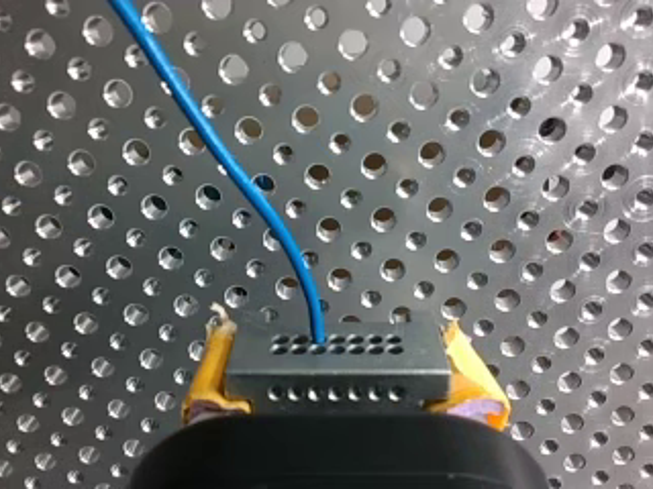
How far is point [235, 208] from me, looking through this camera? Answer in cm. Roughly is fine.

22 centimeters

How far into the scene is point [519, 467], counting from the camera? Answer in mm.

80 millimeters

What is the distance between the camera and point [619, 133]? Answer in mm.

209 millimeters

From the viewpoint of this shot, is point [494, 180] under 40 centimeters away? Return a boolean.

True

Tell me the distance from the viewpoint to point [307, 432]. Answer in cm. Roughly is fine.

8 centimeters

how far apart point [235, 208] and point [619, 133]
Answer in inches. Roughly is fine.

5 inches

